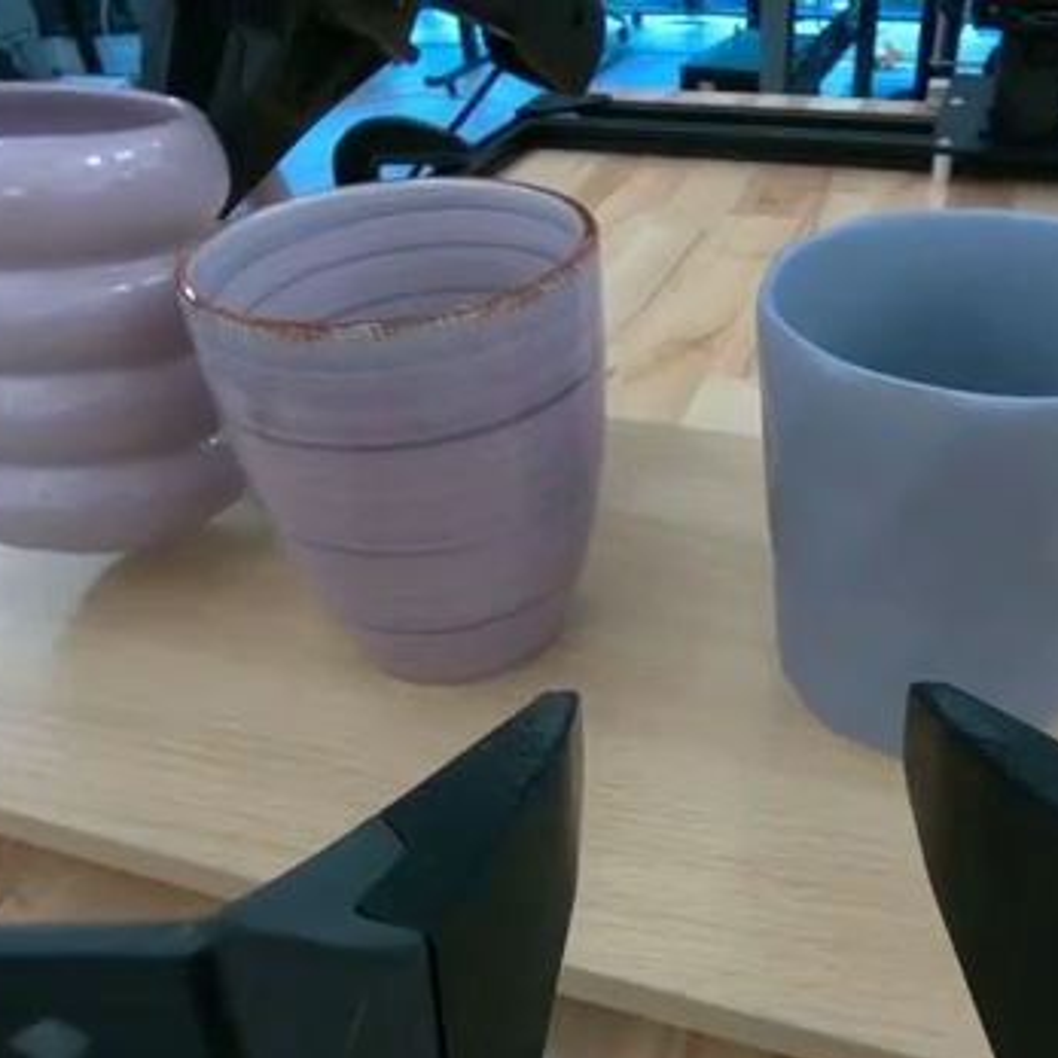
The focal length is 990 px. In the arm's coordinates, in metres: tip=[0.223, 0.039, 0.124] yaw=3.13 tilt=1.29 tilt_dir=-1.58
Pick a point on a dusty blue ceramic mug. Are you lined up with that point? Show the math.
Dusty blue ceramic mug: at (998, 349)
Spot straight below the gripper: below the picture
Error right in the picture ≈ 0.071 m
Error up in the picture ≈ 0.138 m
Picture right, in the arm's axes = (cos(yaw), sin(yaw)) = (cos(3.13), sin(3.13)) = (-1.000, 0.012)
Picture up, in the arm's axes = (-sin(yaw), cos(yaw)) = (-0.012, -1.000)
Move = error right × picture right + error up × picture up = 0.071 × (-1.000, 0.012) + 0.138 × (-0.012, -1.000) = (-0.073, -0.137) m
Goal = tip + move = (0.223, 0.039) + (-0.073, -0.137) = (0.150, -0.098) m
Length of the move = √((-0.073)² + (-0.137)²) = 0.155 m
Lined up (within 0.02 m)? 0.155 ≥ 0.02, so no
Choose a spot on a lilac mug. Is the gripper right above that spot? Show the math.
Lilac mug: at (403, 394)
Spot straight below the gripper: below the picture
Error right in the picture ≈ -0.056 m
Error up in the picture ≈ 0.089 m
Picture right, in the arm's axes = (cos(yaw), sin(yaw)) = (cos(3.13), sin(3.13)) = (-1.000, 0.012)
Picture up, in the arm's axes = (-sin(yaw), cos(yaw)) = (-0.012, -1.000)
Move = error right × picture right + error up × picture up = -0.056 × (-1.000, 0.012) + 0.089 × (-0.012, -1.000) = (0.055, -0.090) m
Goal = tip + move = (0.223, 0.039) + (0.055, -0.090) = (0.278, -0.051) m
Length of the move = √(0.055² + (-0.090)²) = 0.105 m
Lined up (within 0.02 m)? 0.105 ≥ 0.02, so no
